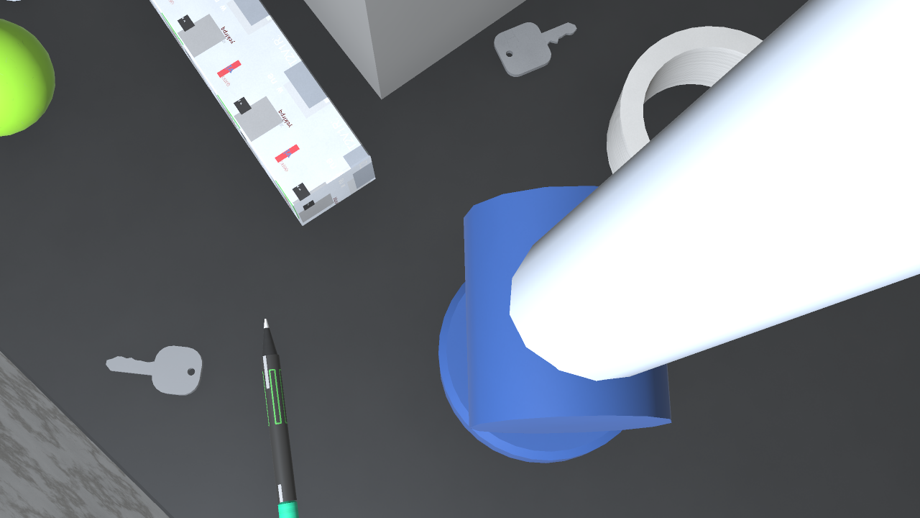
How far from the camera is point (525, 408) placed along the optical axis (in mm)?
387

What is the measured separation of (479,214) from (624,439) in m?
0.181

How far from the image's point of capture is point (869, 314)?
55.6cm

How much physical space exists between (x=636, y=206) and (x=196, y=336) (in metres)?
0.336

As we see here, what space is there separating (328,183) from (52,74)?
16.6cm

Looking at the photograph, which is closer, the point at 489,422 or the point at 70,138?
the point at 489,422

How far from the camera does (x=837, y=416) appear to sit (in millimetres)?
542

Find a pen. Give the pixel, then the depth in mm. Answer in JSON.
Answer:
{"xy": [278, 428], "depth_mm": 529}

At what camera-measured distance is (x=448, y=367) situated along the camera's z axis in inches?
20.16

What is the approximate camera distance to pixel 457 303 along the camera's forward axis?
520 millimetres

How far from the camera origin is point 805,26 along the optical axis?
20.3cm

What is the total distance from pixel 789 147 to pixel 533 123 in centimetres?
38.0

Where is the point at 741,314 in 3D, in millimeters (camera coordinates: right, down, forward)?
(74, 15, 268)

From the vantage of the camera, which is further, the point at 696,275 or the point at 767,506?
the point at 767,506

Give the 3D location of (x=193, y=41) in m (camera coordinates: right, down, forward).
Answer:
(-0.143, -0.116, 0.549)

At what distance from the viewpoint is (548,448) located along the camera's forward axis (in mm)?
503

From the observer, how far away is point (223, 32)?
55.1 centimetres

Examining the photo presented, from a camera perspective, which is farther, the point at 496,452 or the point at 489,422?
the point at 496,452
